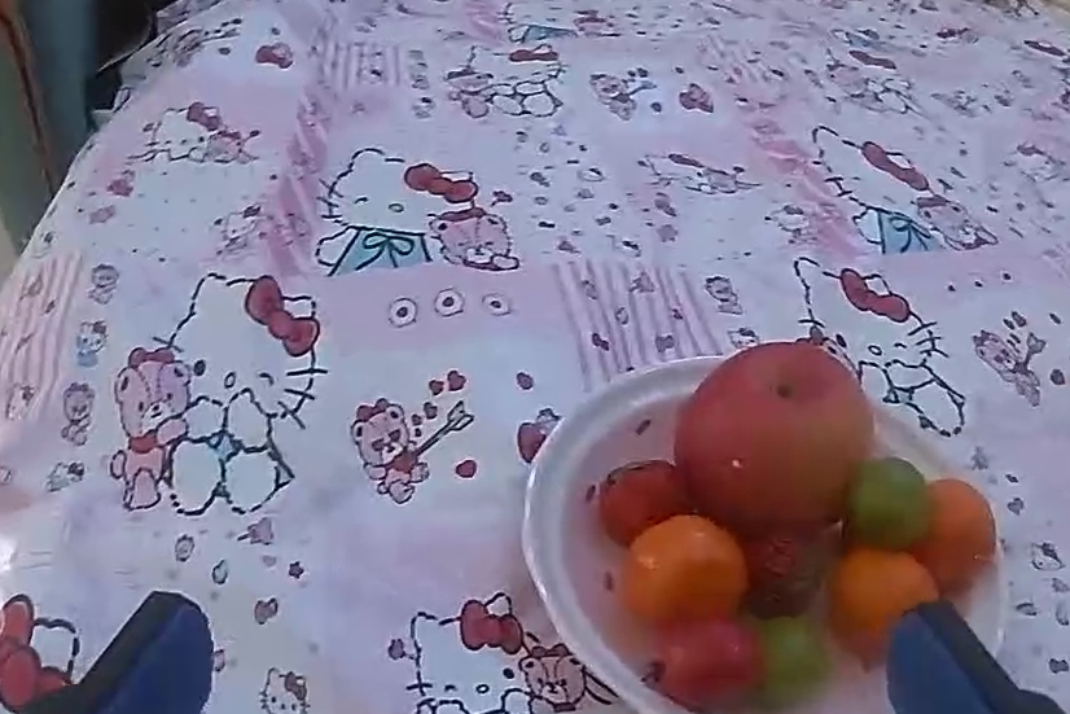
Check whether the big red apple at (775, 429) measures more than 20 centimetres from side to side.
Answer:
No
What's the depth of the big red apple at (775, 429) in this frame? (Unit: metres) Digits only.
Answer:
0.285
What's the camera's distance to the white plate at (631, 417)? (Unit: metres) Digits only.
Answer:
0.347
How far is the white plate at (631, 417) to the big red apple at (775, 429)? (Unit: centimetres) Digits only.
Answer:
7.8
